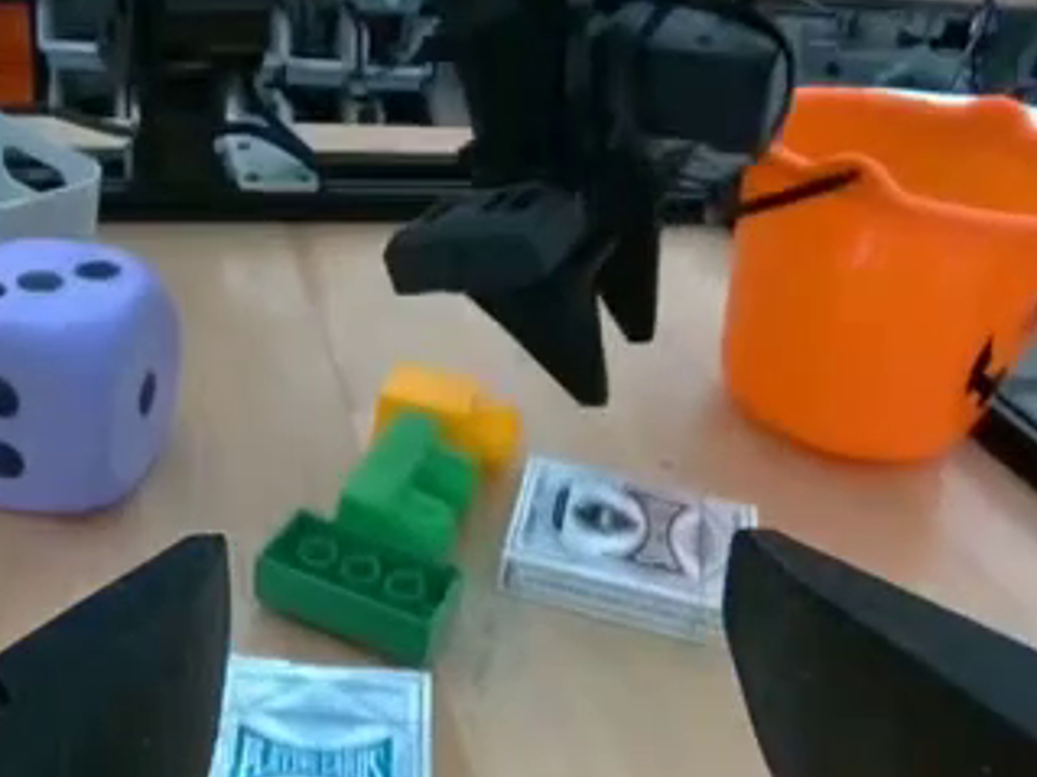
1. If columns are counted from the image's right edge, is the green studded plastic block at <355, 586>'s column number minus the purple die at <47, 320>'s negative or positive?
negative
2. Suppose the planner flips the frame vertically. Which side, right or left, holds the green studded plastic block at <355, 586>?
left
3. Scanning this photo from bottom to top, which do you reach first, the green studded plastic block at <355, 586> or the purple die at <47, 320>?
the green studded plastic block
